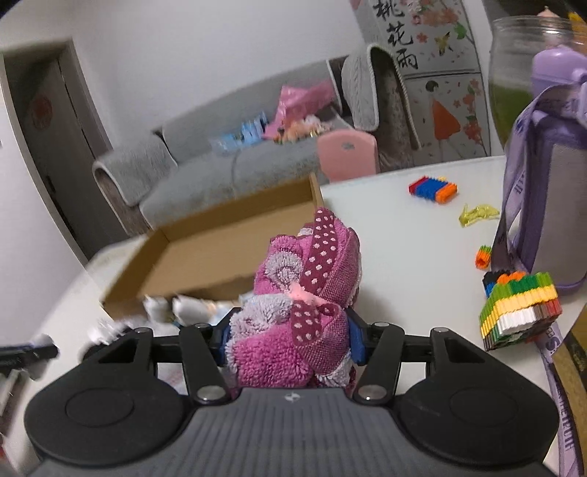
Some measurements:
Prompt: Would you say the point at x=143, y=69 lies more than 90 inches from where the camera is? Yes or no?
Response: no

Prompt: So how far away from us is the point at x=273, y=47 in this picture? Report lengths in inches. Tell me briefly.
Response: Around 51.7 inches.

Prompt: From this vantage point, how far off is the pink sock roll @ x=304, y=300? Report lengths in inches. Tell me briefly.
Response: Roughly 4.8 inches from the viewpoint.

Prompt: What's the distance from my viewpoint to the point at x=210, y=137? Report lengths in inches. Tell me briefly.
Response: Somewhere near 60.9 inches.

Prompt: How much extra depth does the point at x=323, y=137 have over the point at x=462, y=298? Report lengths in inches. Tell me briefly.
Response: Something like 26.1 inches.

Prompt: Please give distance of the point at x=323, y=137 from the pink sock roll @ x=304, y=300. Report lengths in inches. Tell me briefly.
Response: roughly 33.7 inches

